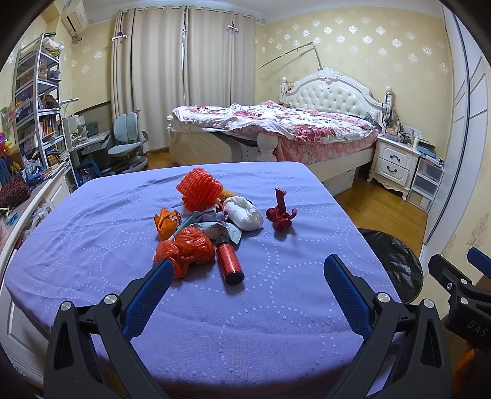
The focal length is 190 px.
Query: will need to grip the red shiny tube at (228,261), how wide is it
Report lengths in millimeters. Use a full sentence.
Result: The red shiny tube at (228,261) has a width of 23 millimeters.
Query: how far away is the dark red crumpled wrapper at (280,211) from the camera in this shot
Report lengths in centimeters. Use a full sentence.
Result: The estimated depth of the dark red crumpled wrapper at (280,211) from the camera is 30.4 centimeters.
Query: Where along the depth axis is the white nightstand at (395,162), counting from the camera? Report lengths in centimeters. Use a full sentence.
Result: The white nightstand at (395,162) appears at a camera distance of 148.0 centimeters.
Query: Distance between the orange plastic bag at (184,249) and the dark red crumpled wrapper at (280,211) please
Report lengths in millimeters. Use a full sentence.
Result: The real-world distance between the orange plastic bag at (184,249) and the dark red crumpled wrapper at (280,211) is approximately 164 millimeters.
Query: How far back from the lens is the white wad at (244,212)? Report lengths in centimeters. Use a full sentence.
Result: The white wad at (244,212) is at a depth of 28.9 centimeters.
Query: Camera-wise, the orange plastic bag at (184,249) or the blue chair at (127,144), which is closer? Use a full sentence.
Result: Of the orange plastic bag at (184,249) and the blue chair at (127,144), nearest the camera position is the orange plastic bag.
